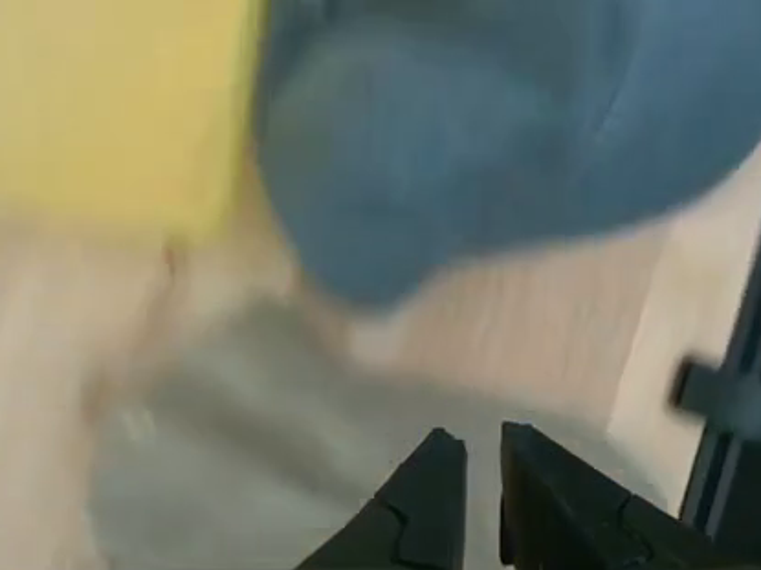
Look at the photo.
Operator: how to center the jaws on the blurred khaki fabric at (237, 460)? left or right, up or down, how much
Robot: Correction is 3.2 inches to the left and 2.7 inches down.
Operator: What do the fingertips have to move, sideways, up/down and forward/back, to reach the tray at (35, 92)?
Robot: I'd say 5.9 inches to the left, 2.6 inches up and 5.2 inches forward.
Operator: In the direction the gripper is pointing, how far off is the blurred khaki fabric at (237, 460)?
Robot: That'd be 4.0 inches.
